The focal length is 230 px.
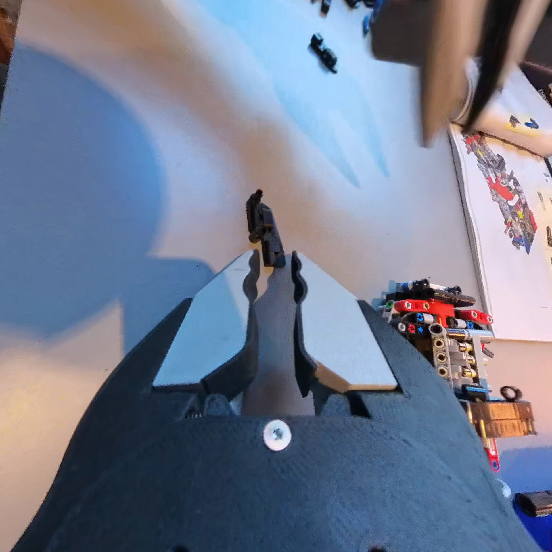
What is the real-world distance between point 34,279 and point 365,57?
0.349m

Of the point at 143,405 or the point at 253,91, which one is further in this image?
the point at 253,91

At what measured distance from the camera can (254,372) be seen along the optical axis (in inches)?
3.21

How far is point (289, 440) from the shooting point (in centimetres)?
5.0

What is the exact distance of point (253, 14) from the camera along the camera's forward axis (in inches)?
8.19

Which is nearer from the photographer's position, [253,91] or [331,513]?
[331,513]

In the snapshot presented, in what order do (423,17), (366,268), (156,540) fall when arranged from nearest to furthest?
(156,540) < (423,17) < (366,268)

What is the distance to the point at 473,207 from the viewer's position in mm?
246

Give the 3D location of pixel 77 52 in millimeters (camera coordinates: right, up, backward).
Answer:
(-125, 141, -146)

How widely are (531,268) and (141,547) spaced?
1.235 ft

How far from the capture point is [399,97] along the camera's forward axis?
25.4 cm

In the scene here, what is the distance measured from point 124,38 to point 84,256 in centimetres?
15.8

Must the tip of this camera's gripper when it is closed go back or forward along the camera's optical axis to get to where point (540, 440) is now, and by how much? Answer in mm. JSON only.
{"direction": "forward", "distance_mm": 47}

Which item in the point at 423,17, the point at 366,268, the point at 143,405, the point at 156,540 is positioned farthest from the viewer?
the point at 366,268

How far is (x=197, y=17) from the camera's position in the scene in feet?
0.608

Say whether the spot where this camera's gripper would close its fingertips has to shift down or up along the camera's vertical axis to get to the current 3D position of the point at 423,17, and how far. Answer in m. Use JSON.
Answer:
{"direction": "up", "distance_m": 0.111}

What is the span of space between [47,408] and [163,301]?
0.064 meters

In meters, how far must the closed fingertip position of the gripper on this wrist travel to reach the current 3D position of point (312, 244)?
0.034

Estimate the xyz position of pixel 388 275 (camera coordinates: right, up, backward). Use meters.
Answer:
(0.092, 0.000, -0.188)

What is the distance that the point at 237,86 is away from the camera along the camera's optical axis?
0.600 feet

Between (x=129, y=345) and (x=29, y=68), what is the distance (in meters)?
0.170

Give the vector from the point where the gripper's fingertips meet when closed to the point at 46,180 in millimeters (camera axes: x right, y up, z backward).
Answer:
(-122, 37, 29)

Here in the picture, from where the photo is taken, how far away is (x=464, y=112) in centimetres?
26.0

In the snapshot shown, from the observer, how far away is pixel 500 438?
7.27 inches

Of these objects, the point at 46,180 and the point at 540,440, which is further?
the point at 540,440

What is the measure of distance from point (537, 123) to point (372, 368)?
44.2 cm

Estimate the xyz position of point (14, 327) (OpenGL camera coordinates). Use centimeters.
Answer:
(-11.9, -2.3, -10.5)
